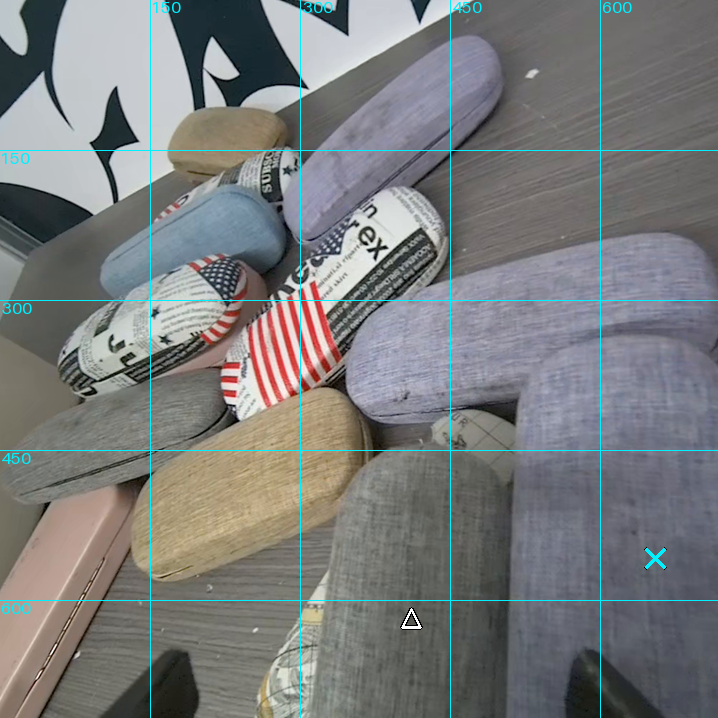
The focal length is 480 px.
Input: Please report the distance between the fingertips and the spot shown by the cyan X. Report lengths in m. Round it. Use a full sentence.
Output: The straight-line distance between the gripper tips and the spot shown by the cyan X is 0.07 m.
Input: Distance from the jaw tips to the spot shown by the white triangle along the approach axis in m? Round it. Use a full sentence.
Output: The remaining forward travel before the fingers are even with the spot shown by the white triangle is 0.03 m.
